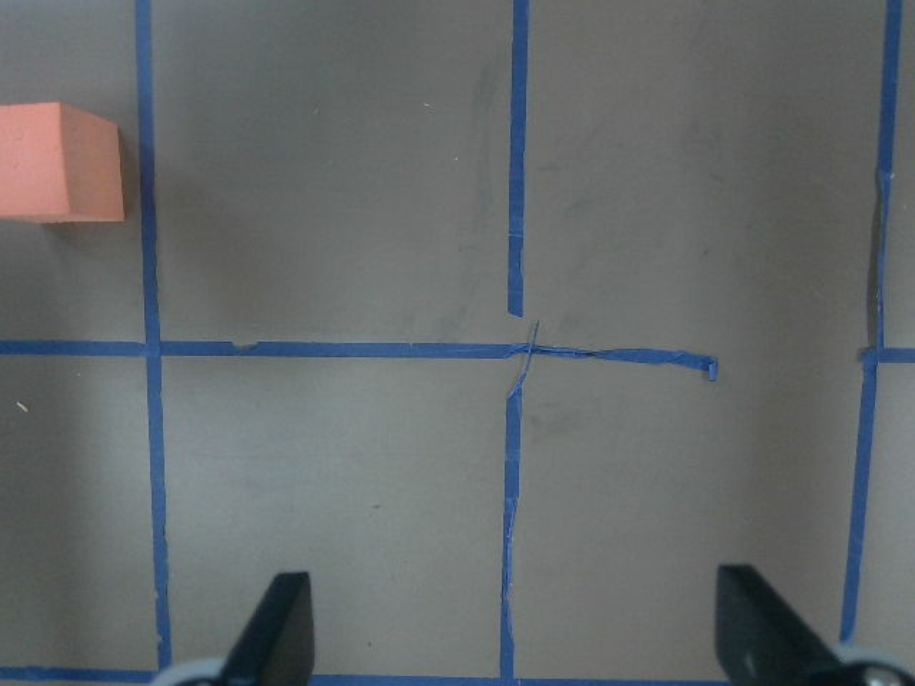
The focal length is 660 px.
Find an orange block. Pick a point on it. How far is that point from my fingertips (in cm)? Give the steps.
Where the fingertips would meet: pixel (509, 584), depth ≈ 16.0 cm
Orange block: pixel (59, 149), depth ≈ 37.4 cm
Ahead = object depth − fingertip depth = 37.4 − 16.0 = 21.4 cm
Right of the fingertips ≈ -23.8 cm
Down from the fingertips ≈ -16.9 cm
Total distance = √(ahead² + right² + down²) = √(21.4² + (-23.8)² + (-16.9)²) = 36.2 cm
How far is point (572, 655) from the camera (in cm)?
47.0
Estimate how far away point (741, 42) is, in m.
0.419
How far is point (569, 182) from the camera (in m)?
0.431
